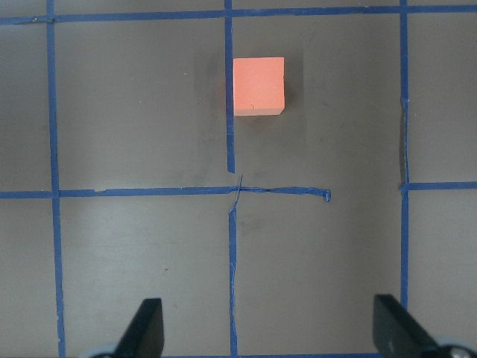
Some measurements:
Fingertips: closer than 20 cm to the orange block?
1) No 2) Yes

1)

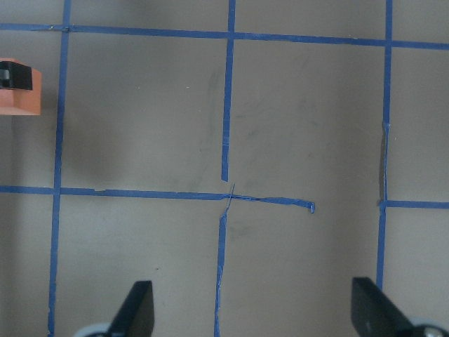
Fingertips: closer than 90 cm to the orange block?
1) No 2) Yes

2)

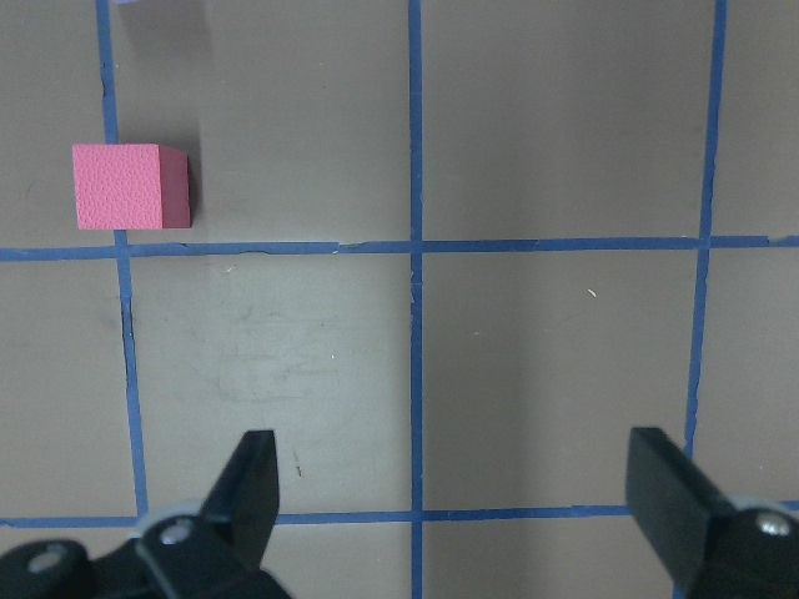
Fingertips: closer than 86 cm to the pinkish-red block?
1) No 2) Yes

2)

